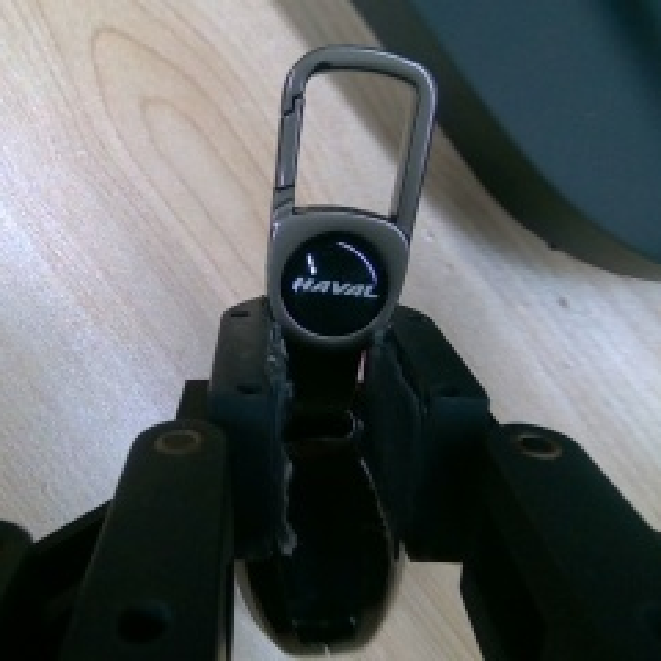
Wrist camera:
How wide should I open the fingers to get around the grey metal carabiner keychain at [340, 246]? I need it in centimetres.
2.0 centimetres
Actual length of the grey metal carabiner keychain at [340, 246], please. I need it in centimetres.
4.1 centimetres
